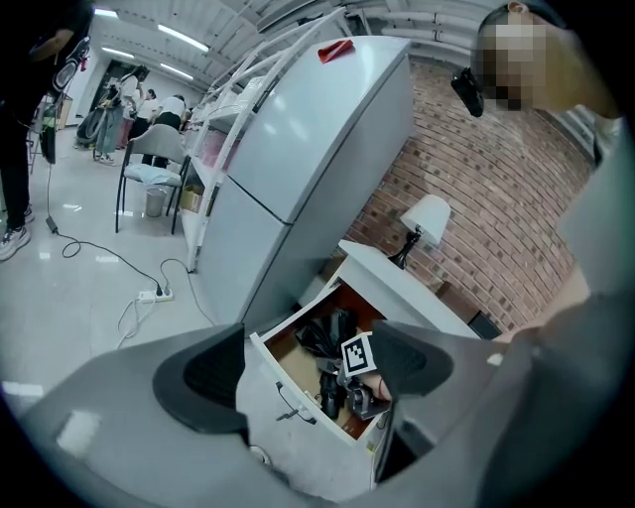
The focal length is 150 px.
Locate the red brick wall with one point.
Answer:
(477, 189)

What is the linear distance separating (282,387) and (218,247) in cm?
64.1

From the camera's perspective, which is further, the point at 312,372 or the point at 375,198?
the point at 375,198

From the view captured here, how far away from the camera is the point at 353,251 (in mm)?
342

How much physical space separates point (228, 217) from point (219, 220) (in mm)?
95

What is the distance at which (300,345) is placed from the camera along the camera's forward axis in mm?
371

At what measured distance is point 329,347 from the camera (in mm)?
326

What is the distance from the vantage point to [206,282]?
29.51 inches

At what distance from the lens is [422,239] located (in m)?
0.730

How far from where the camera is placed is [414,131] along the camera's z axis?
0.713 m

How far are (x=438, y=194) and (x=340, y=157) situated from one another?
26.30 inches

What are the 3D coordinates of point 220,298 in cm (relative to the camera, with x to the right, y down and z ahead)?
(-47.5, 22.9, 65.9)

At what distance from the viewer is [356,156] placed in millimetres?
465

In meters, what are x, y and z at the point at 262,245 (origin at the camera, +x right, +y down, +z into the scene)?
(-0.175, -0.023, 0.475)

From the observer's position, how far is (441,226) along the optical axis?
540mm

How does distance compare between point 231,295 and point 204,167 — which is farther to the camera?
point 204,167

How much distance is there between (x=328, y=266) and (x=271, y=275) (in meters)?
0.528

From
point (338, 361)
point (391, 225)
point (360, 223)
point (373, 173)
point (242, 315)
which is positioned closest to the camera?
point (338, 361)
